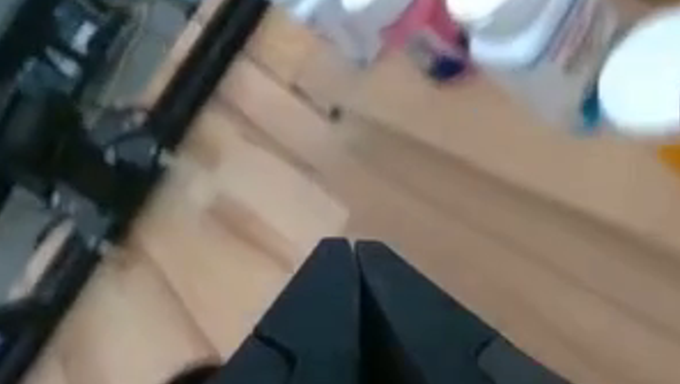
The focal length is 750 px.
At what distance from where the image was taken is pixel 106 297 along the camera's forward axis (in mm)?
703

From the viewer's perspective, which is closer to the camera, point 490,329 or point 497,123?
point 490,329

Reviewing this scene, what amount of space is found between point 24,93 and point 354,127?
342 mm

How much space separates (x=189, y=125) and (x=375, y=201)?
0.33 m

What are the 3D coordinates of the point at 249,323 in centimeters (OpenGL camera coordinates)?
(-6.4, -9.0, -52.4)

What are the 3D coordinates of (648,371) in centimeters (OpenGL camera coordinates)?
(12.5, -7.2, -31.7)

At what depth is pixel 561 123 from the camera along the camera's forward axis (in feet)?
1.11

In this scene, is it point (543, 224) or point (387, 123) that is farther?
point (387, 123)

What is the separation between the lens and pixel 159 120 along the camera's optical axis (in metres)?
0.77

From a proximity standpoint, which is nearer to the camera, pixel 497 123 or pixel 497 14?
pixel 497 14

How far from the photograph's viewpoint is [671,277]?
1.078 feet

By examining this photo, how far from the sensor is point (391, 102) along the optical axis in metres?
0.45

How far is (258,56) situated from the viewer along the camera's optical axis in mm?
717

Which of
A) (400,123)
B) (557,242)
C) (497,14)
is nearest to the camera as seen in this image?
(497,14)

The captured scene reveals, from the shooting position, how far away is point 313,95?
518 millimetres

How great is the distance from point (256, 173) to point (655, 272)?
350 millimetres

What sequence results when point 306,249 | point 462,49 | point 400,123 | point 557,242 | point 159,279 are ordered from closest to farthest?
point 557,242 → point 462,49 → point 400,123 → point 306,249 → point 159,279

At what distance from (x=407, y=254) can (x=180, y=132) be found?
0.38 metres

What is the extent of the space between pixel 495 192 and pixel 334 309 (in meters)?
0.35

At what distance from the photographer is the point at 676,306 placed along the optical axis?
32.1 cm

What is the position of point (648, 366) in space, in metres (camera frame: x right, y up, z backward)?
(0.125, -0.070, -0.318)

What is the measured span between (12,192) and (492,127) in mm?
964

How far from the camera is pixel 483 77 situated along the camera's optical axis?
1.323 ft
